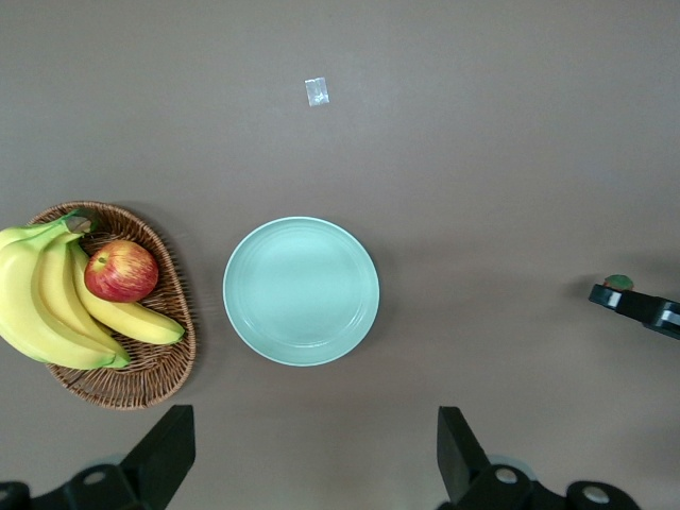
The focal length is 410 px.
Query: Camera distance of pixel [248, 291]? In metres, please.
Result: 0.535 metres
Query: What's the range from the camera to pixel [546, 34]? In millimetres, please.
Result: 478 millimetres
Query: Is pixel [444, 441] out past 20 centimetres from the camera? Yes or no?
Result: no
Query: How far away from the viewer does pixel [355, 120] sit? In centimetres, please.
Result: 50.0 centimetres
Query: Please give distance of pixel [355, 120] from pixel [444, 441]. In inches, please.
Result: 16.8 inches
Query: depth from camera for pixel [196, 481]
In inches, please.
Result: 24.1 inches
